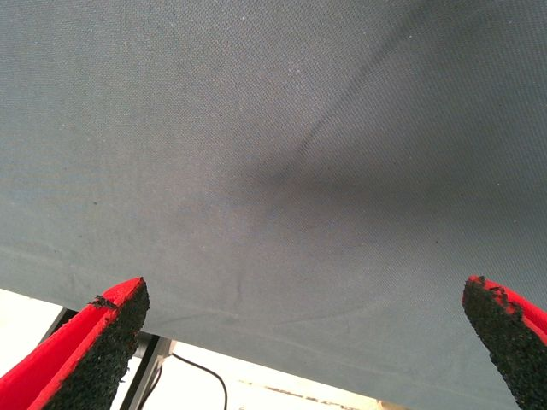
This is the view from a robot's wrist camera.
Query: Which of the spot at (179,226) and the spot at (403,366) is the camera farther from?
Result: spot at (403,366)
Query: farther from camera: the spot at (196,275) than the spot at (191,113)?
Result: Yes
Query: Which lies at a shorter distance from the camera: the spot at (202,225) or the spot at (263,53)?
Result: spot at (263,53)
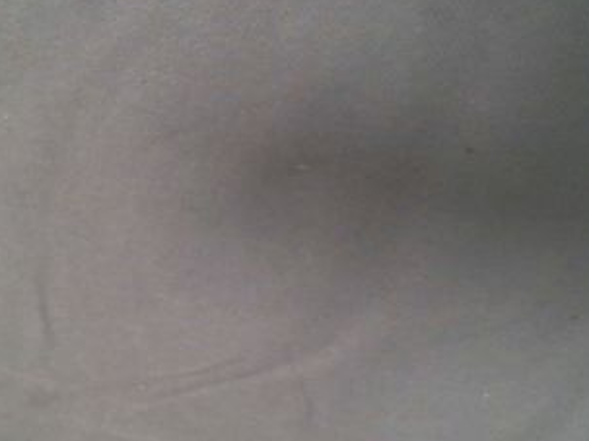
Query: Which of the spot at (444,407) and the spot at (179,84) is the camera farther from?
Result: spot at (444,407)
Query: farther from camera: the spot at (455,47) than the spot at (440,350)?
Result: No
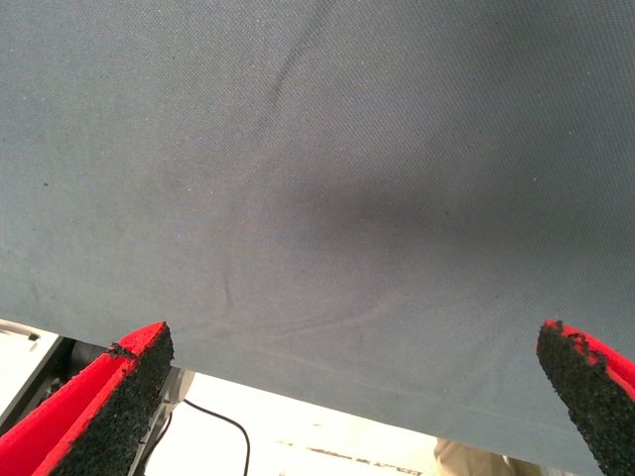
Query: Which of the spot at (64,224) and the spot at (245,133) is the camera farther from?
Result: spot at (64,224)
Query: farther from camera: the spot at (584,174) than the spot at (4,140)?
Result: No
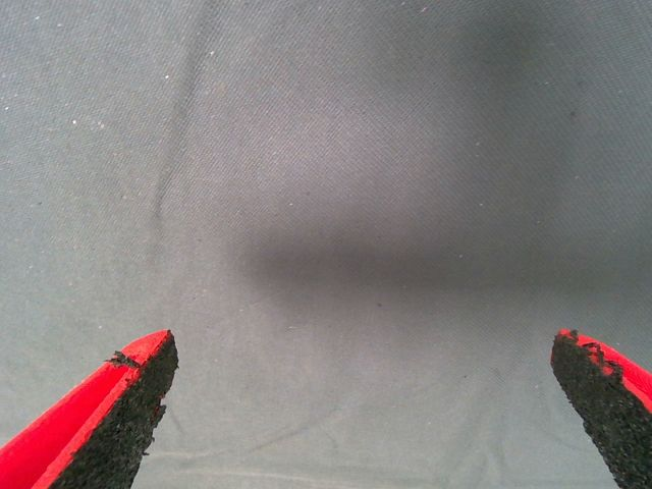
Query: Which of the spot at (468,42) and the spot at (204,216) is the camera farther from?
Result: spot at (204,216)
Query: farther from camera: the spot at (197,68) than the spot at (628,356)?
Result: No
